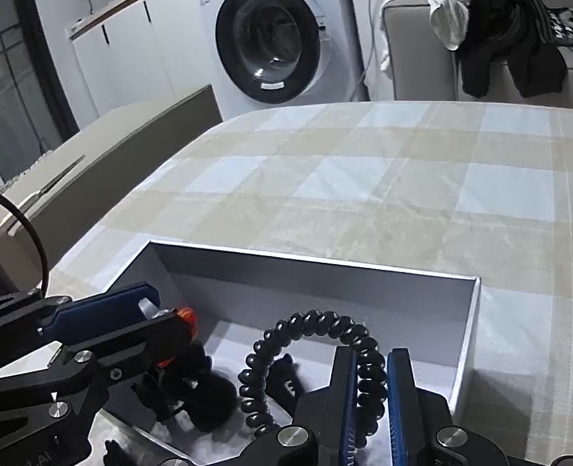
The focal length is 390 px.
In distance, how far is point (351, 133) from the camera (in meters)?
0.43

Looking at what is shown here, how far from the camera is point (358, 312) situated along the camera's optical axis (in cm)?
17.5

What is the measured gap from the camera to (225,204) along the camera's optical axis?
0.38m

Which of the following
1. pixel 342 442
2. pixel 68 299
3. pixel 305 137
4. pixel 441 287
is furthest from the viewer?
pixel 305 137

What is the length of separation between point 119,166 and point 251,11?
3.451 feet

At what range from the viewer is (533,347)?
0.532 ft

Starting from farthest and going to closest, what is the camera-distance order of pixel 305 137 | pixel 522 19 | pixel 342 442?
pixel 522 19 > pixel 305 137 > pixel 342 442

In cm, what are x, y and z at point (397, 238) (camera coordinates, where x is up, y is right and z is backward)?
(-0.4, 7.7, -26.3)

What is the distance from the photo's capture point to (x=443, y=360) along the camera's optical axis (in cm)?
16.8

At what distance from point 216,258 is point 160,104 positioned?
0.56m

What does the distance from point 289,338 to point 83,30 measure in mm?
2462

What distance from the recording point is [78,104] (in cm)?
213.8

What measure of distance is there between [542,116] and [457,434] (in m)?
0.42

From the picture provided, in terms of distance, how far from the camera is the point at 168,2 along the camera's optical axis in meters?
1.51

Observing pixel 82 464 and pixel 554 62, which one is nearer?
pixel 82 464

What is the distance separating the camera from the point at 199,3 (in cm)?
144.9

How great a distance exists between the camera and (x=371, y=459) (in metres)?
0.15

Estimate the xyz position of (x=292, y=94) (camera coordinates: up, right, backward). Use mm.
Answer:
(503, 7, -1366)

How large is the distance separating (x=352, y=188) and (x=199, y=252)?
16.8 centimetres

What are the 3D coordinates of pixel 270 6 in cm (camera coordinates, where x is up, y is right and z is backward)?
(81.0, -9.9, -123.8)

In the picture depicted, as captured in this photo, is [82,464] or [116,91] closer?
[82,464]

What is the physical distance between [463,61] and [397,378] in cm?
101.9

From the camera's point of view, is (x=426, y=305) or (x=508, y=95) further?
(x=508, y=95)
